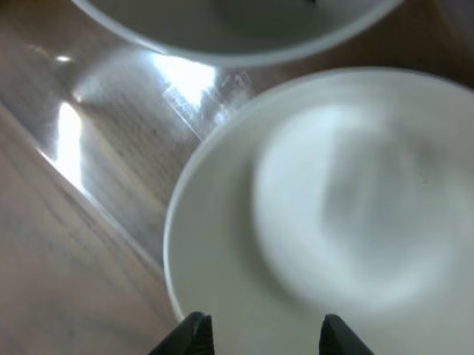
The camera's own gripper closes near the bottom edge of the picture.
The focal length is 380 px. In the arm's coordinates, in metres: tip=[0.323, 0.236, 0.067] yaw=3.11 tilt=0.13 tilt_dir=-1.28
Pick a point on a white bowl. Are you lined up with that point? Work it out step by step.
White bowl: at (220, 32)
Going straight down, the gripper lands at: (269, 234)
Offset right in the image ≈ -0.020 m
Offset up in the image ≈ 0.081 m
Image right, in the arm's axes = (cos(yaw), sin(yaw)) = (cos(3.11), sin(3.11)) = (-1.000, 0.032)
Image up, in the arm's axes = (-sin(yaw), cos(yaw)) = (-0.032, -1.000)
Move = offset right × image right + offset up × image up = -0.020 × (-1.000, 0.032) + 0.081 × (-0.032, -1.000) = (0.017, -0.082) m
Goal = tip + move = (0.323, 0.236) + (0.017, -0.082) = (0.340, 0.154) m
Distance to move = √(0.017² + (-0.082)²) = 0.084 m
Lined up (within 0.02 m)? 0.084 ≥ 0.02, so no
